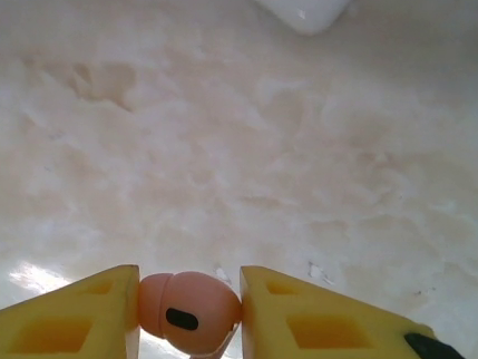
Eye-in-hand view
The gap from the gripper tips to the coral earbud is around 1.0 cm.
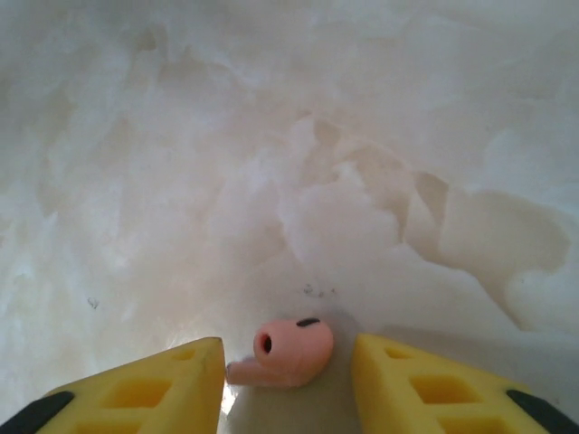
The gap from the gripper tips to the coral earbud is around 0.7 cm.
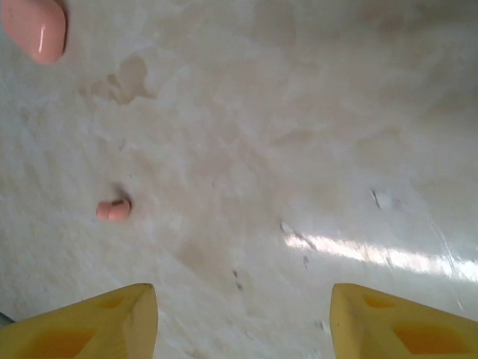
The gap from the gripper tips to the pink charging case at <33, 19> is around 23.6 cm.
